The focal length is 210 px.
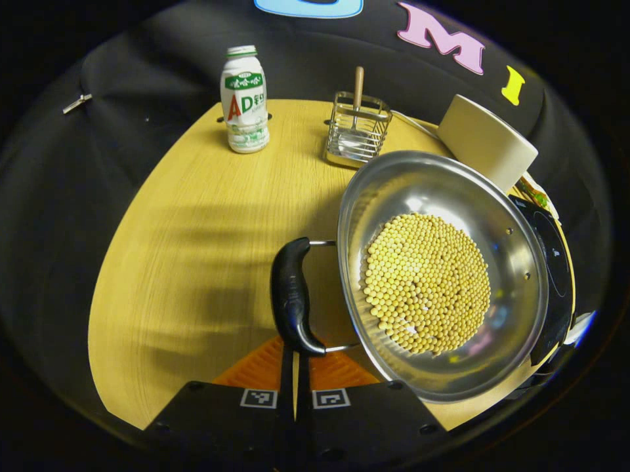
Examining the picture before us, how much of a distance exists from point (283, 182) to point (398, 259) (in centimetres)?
16.6

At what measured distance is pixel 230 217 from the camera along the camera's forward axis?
21.0 centimetres

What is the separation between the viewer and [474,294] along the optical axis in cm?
18.2

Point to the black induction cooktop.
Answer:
(555, 263)

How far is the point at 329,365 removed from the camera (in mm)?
93

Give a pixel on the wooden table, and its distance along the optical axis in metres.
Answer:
(191, 263), 0.174 metres

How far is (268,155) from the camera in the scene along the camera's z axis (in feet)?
0.916

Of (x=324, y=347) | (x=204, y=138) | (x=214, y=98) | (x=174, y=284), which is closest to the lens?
(x=324, y=347)

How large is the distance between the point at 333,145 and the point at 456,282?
247mm

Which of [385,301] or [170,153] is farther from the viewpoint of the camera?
[170,153]

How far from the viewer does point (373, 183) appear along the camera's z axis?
19.0 centimetres

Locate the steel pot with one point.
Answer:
(506, 281)

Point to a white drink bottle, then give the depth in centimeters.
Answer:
[245, 99], 19.3 centimeters

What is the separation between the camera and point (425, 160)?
0.649 ft

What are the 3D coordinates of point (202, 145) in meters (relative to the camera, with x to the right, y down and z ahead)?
(-0.177, -0.168, 0.277)

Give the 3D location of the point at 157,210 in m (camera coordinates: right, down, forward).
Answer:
(-0.184, -0.036, 0.199)

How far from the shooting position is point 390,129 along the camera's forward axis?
414 millimetres

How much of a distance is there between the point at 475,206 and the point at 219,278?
315 millimetres

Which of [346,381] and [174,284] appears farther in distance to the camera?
[174,284]

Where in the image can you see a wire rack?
(357, 130)

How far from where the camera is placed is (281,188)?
24.5 centimetres

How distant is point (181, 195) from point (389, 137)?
404 millimetres
